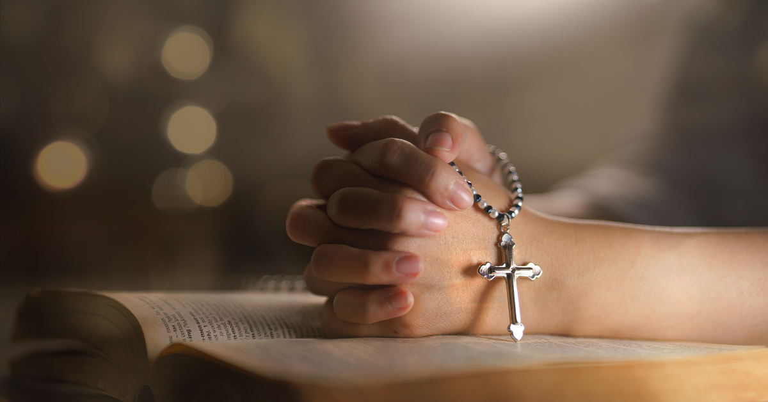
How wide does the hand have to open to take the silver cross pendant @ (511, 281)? 2.6 cm
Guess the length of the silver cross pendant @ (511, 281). 4.7 cm
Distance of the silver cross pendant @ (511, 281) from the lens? 22.9 cm
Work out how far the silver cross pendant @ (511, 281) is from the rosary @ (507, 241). 1.8 cm
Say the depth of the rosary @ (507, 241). 23.5 cm
